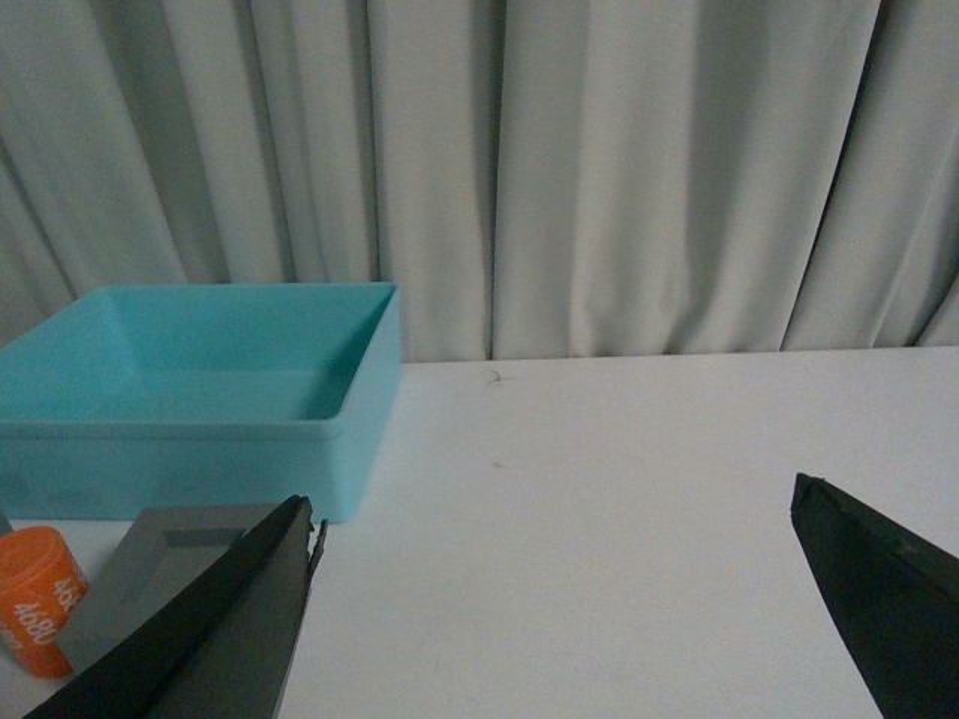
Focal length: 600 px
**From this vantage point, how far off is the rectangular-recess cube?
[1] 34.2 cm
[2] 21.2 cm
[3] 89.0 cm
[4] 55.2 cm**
[1]

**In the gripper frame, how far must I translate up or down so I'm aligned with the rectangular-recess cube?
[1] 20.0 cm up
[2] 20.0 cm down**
[2]

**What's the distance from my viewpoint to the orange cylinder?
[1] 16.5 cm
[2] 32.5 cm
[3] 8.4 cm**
[2]

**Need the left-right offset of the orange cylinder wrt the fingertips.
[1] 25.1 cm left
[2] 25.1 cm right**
[1]

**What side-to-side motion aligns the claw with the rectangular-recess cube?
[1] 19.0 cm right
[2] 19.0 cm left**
[2]

